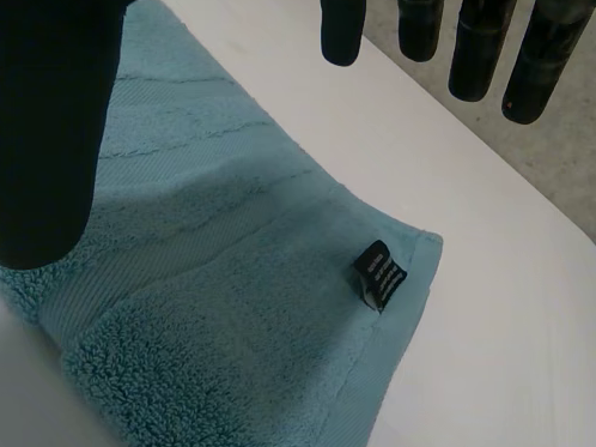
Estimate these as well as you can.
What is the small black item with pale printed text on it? It is a fabric care label.
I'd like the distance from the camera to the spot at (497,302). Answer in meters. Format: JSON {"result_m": 0.336}
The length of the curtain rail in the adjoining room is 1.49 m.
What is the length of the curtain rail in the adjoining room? The curtain rail in the adjoining room is 1.49 m long.
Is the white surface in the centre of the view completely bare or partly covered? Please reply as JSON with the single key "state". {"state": "partly covered"}
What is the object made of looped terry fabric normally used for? It is normally used for drying the body or hands.
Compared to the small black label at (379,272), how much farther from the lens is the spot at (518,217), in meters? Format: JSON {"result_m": 0.268}
